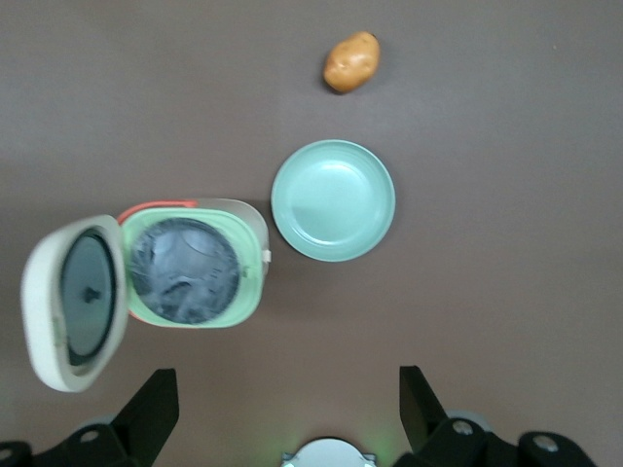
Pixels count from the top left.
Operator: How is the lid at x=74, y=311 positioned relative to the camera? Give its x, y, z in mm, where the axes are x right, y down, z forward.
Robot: (-245, 79, 377)
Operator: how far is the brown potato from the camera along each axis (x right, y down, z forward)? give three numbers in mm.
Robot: (52, -244, 540)
